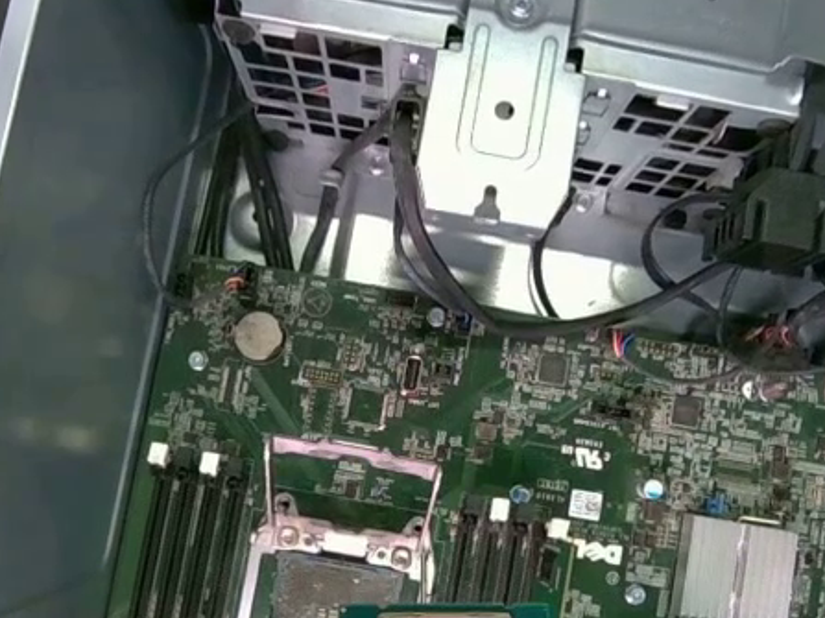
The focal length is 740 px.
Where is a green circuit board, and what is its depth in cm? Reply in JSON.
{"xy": [604, 456], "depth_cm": 30.4}
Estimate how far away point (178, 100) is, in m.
0.281
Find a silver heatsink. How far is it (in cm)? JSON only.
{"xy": [735, 567], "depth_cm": 29.2}
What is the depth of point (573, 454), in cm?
30.4
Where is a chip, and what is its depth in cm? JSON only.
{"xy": [687, 406], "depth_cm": 30.6}
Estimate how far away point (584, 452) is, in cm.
30.4
